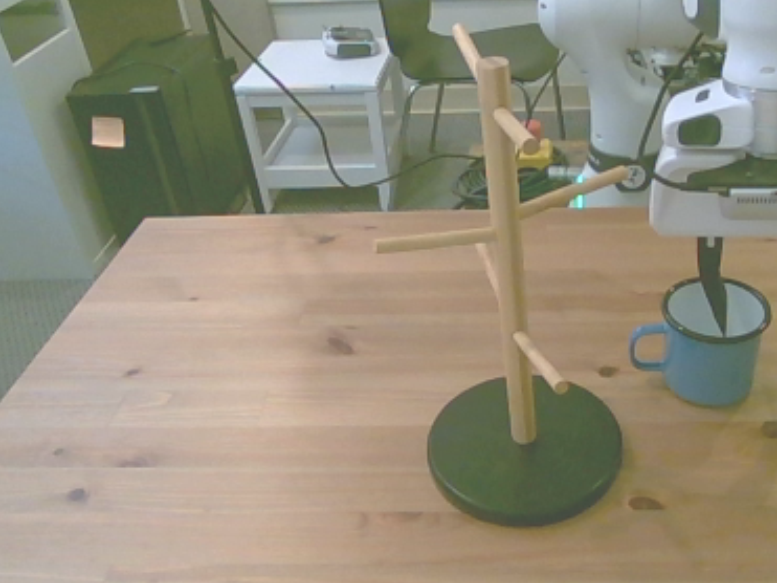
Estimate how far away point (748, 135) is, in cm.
56.6
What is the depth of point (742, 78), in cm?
55.6
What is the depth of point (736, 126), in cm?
56.8
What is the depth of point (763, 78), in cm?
54.4
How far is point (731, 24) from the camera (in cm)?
54.8
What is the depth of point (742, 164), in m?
0.60
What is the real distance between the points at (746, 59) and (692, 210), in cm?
12.7
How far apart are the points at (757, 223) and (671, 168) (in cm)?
7.9
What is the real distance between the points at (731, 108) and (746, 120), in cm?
1.4
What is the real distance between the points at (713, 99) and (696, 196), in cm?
7.5
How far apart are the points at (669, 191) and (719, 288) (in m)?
0.10
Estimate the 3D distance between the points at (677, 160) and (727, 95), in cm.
5.9
